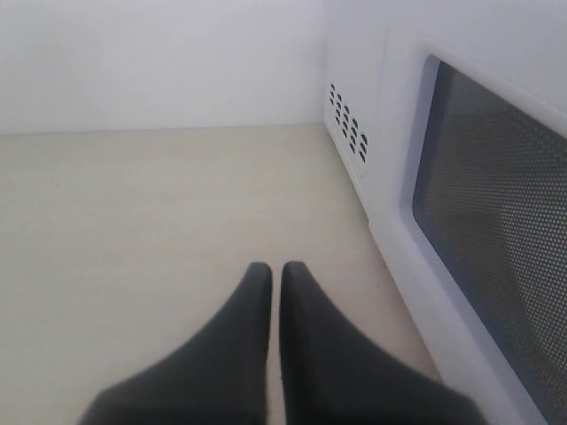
Prompt: From the camera's point of view, is the surface at (406, 297) or the surface at (88, 101) farther away?
Response: surface at (88, 101)

Prompt: The surface at (63, 330) or the surface at (77, 52), which one's closer?
Response: surface at (63, 330)

Prompt: Please tell me the depth of the surface at (542, 36) as seen from the camera. Use centimeters. Leave out the unit.
Response: 18.4

Prompt: What's the camera's distance to the surface at (176, 380)? Use centimeters. Leave out the unit.
Response: 6.0

Prompt: I'm checking: the surface at (553, 195) further than 10 centimetres from the camera? (yes/no)
Response: yes

Prompt: What's the as-the-crow-flies distance from the surface at (176, 380) to the surface at (63, 330)? Use centimeters. Leave out the unit.
Response: 34.2

Prompt: I want to know how far the surface at (542, 36) is from the surface at (553, 195). Use centimeters. Leave out the unit.
Response: 7.0

